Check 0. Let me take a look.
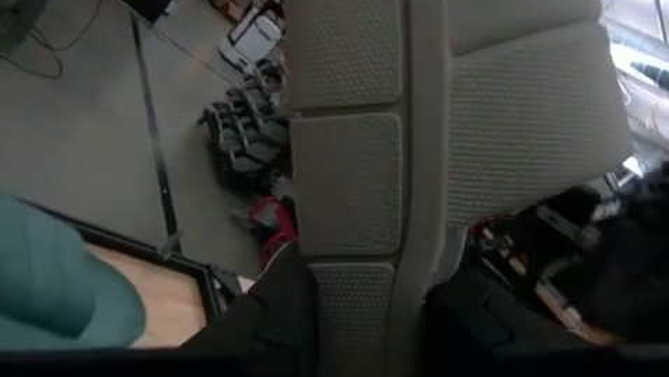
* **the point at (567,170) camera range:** 8.1 cm
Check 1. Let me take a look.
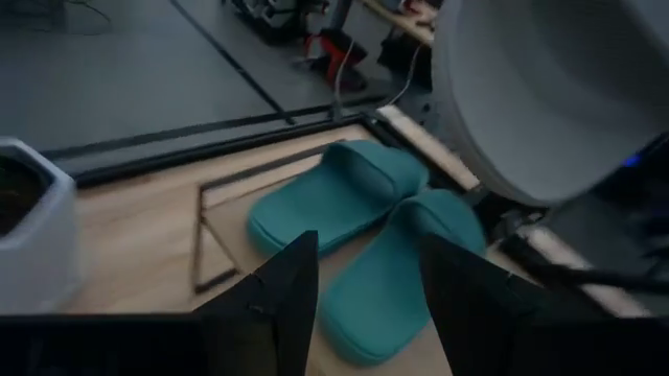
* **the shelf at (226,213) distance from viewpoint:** 34.3 cm
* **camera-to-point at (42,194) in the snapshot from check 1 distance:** 31.6 cm
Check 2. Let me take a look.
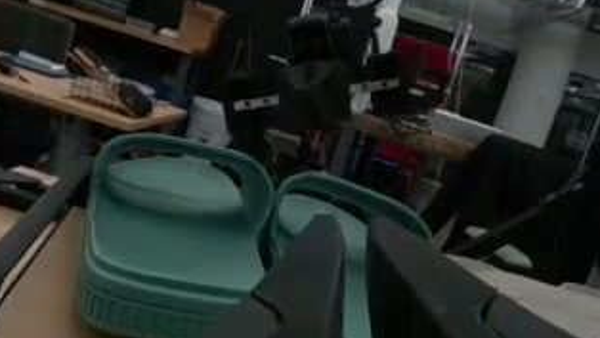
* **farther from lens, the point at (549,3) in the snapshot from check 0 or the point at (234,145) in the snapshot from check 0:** the point at (234,145) in the snapshot from check 0
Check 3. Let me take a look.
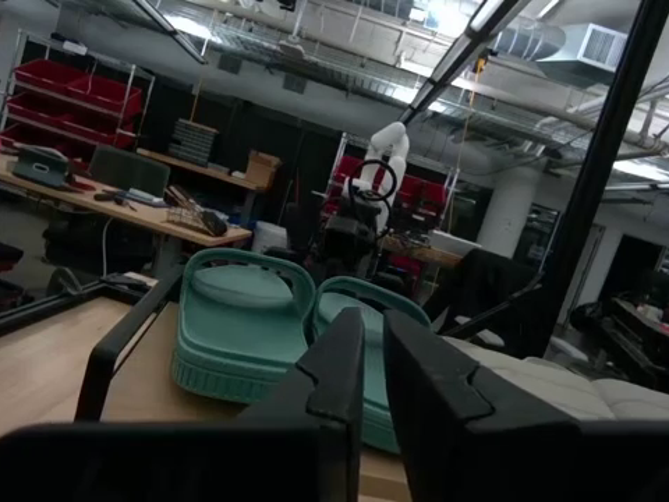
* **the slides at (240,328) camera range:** 30.6 cm
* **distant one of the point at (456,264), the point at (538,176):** the point at (538,176)
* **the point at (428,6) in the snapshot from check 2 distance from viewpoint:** 494.1 cm
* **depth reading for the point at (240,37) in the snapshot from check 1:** 294.5 cm
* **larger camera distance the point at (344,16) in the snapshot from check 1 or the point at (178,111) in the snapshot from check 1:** the point at (344,16) in the snapshot from check 1
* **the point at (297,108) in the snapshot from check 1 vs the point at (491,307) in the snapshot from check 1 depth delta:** 235.7 cm
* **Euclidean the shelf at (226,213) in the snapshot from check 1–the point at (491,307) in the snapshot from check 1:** 31.3 cm
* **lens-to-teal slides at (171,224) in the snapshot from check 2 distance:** 34.1 cm
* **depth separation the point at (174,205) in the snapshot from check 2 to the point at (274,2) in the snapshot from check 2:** 436.2 cm
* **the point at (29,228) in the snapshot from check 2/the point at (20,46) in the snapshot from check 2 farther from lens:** the point at (20,46) in the snapshot from check 2
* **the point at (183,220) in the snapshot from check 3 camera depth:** 214.5 cm
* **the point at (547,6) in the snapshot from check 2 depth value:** 493.6 cm
